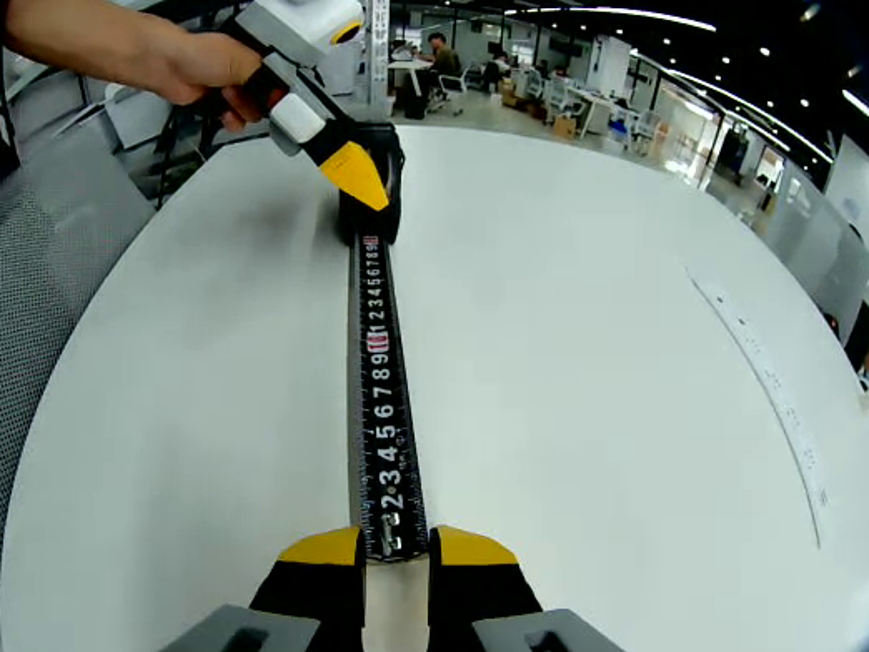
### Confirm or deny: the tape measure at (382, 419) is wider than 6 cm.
no

